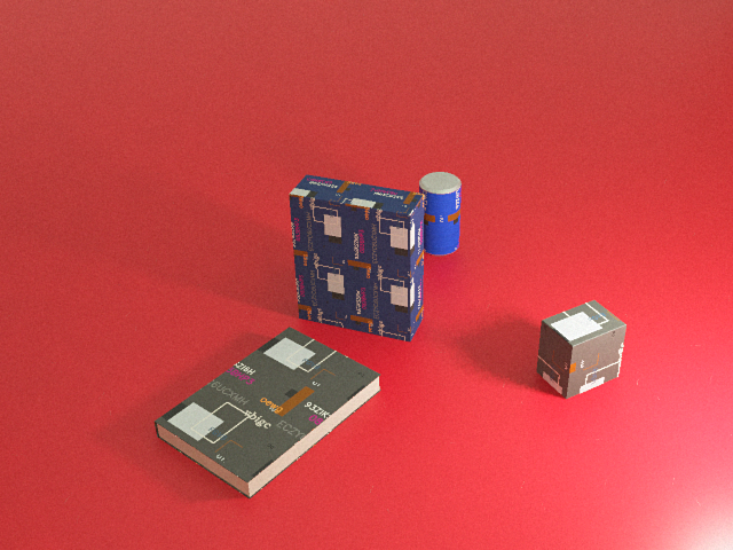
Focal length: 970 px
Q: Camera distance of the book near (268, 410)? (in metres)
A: Around 1.23 m
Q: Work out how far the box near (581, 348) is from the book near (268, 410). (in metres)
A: Around 0.40 m
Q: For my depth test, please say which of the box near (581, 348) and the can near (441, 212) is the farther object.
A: The can
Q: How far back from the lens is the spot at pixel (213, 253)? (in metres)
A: Around 1.58 m
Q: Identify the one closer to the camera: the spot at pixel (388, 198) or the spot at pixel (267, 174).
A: The spot at pixel (388, 198)
